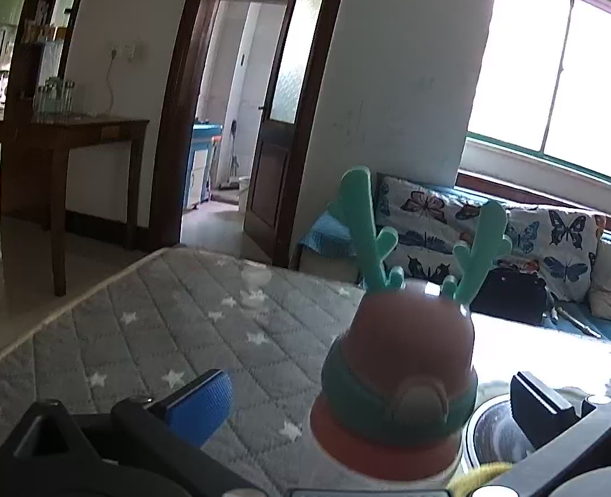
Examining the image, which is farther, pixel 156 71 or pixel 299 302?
pixel 156 71

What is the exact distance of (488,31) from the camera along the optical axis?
1.961 m

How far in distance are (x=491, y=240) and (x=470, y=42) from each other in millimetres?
2261

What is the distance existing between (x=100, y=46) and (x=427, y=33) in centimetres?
198.6

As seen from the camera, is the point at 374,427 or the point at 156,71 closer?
the point at 374,427

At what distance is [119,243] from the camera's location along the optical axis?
262.7 cm

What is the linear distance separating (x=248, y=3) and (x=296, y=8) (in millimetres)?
1442

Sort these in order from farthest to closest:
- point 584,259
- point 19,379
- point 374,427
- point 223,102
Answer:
1. point 223,102
2. point 584,259
3. point 19,379
4. point 374,427

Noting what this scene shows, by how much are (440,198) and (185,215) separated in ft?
7.275

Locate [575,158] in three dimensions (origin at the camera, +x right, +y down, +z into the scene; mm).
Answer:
(1940, -693, 2623)

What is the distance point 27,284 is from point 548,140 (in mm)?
3423

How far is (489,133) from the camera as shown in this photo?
2.758m

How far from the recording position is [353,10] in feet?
6.793

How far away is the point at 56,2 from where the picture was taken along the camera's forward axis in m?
2.453

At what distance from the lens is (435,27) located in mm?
2015

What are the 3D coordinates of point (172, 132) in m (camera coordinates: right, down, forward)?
(-0.820, -0.700, 2.440)

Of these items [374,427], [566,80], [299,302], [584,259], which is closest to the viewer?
[374,427]

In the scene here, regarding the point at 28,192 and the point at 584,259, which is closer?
the point at 584,259

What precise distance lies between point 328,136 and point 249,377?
6.566 feet

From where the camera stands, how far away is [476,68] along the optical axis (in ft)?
6.677

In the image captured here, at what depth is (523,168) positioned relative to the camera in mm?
2618

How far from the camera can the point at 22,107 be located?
91.18 inches

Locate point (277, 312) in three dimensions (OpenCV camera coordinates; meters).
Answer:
(-0.042, 0.092, 0.625)
